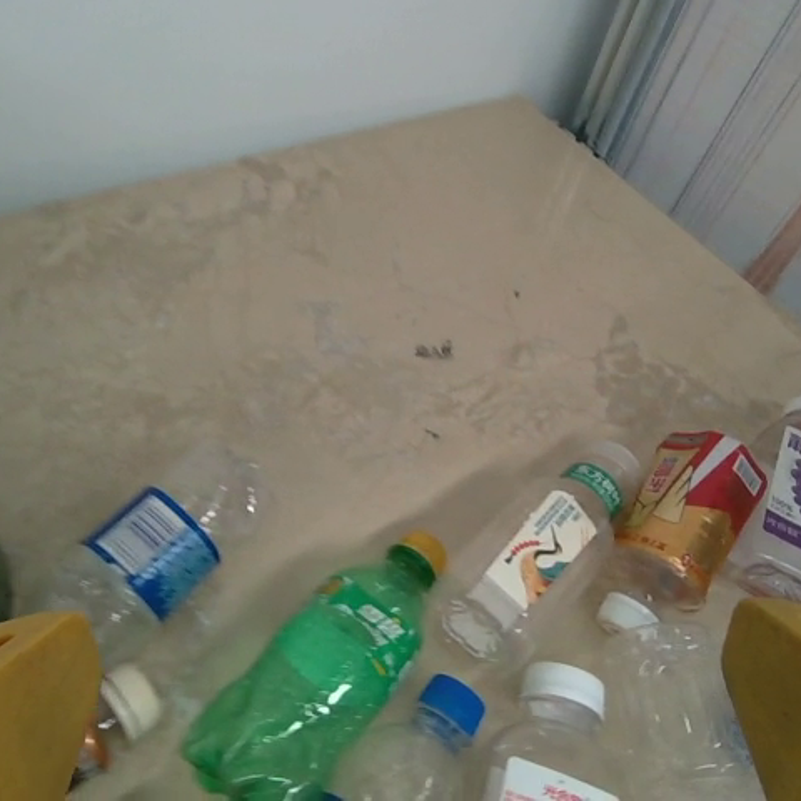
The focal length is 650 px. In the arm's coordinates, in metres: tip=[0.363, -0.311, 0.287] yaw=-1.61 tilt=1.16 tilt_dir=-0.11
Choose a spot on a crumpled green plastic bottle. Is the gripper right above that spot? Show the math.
Crumpled green plastic bottle: at (314, 668)
Spot straight below the gripper: below the image
Gap right in the image ≈ -0.005 m
Gap up in the image ≈ 0.057 m
Image right, in the arm's axes = (cos(yaw), sin(yaw)) = (cos(-1.61), sin(-1.61)) = (-0.039, -0.999)
Image up, in the arm's axes = (-sin(yaw), cos(yaw)) = (0.999, -0.039)
Move = gap right * image right + gap up * image up = -0.005 * (-0.039, -0.999) + 0.057 * (0.999, -0.039) = (0.057, 0.003) m
Goal = tip + move = (0.363, -0.311) + (0.057, 0.003) = (0.420, -0.308) m
Distance to move = sqrt(0.057^2 + 0.003^2) = 0.057 m
Lined up (within 0.02 m)? 0.057 >= 0.02, so no
